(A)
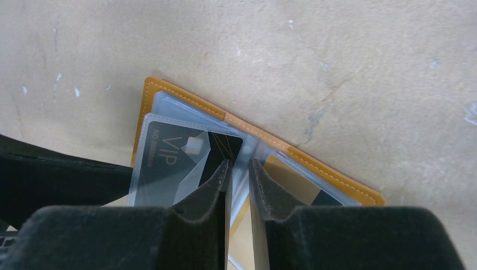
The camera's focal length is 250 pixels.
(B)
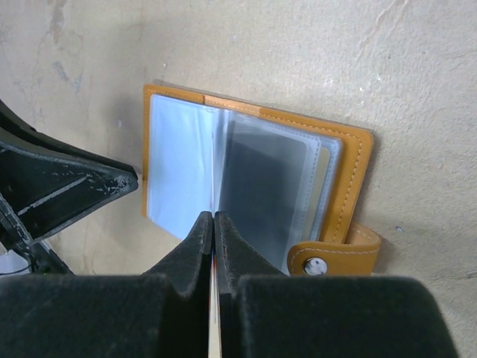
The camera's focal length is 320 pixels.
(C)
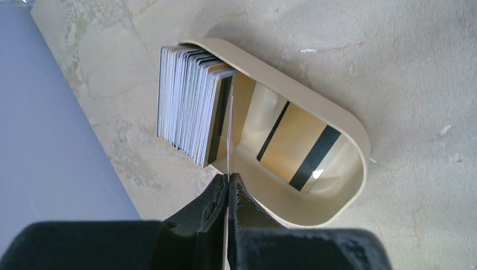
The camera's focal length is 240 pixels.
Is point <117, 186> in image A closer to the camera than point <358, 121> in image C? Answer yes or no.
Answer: yes
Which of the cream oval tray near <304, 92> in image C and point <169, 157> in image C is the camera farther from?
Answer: point <169, 157> in image C
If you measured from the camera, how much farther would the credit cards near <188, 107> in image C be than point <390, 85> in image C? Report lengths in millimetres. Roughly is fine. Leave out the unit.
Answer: 28
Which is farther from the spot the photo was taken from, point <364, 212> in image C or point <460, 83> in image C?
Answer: point <364, 212> in image C
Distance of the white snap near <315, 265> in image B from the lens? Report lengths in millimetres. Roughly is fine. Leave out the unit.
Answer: 132
